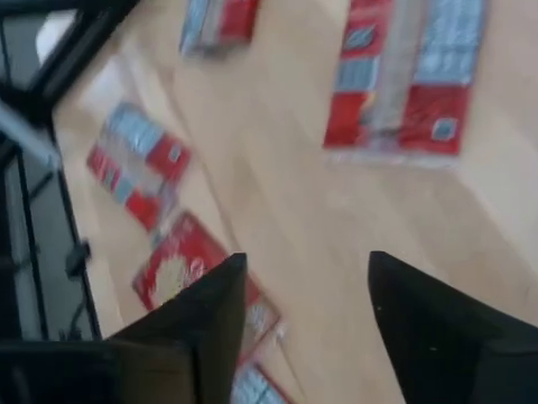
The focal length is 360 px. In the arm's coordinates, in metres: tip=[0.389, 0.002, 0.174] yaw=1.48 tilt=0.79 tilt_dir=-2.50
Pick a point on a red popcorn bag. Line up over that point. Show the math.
Red popcorn bag: at (219, 27)
Going straight down, the gripper lands at: (429, 272)
Error right in the image ≈ -0.187 m
Error up in the image ≈ 0.258 m
Image right, in the arm's axes = (cos(yaw), sin(yaw)) = (cos(1.48), sin(1.48)) = (0.091, 0.996)
Image up, in the arm's axes = (-sin(yaw), cos(yaw)) = (-0.996, 0.091)
Move = error right * image right + error up * image up = -0.187 * (0.091, 0.996) + 0.258 * (-0.996, 0.091) = (-0.274, -0.163) m
Target = tip + move = (0.389, 0.002) + (-0.274, -0.163) = (0.115, -0.161) m
Distance to move = sqrt((-0.274)^2 + (-0.163)^2) = 0.319 m
Lined up before moving (within 0.02 m)? 0.319 >= 0.02, so no
